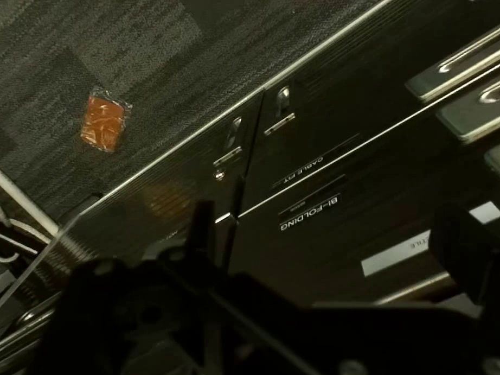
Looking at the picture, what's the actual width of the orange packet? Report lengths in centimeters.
Around 12.1 cm.
